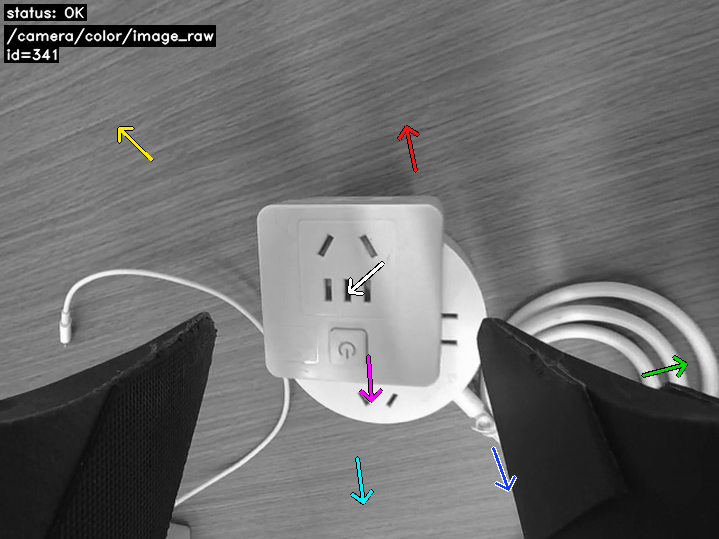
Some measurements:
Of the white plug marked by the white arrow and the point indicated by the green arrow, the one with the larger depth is the point indicated by the green arrow.
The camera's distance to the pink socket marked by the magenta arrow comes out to 21.4 centimetres.
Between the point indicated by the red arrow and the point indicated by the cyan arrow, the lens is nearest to the point indicated by the red arrow.
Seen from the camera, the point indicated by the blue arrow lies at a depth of 24.5 centimetres.
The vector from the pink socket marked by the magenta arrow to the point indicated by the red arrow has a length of 13.2 centimetres.
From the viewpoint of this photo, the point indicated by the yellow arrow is 23.3 centimetres away.
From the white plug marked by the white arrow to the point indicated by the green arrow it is 18.3 centimetres.
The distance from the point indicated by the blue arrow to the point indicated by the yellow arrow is 28.9 centimetres.
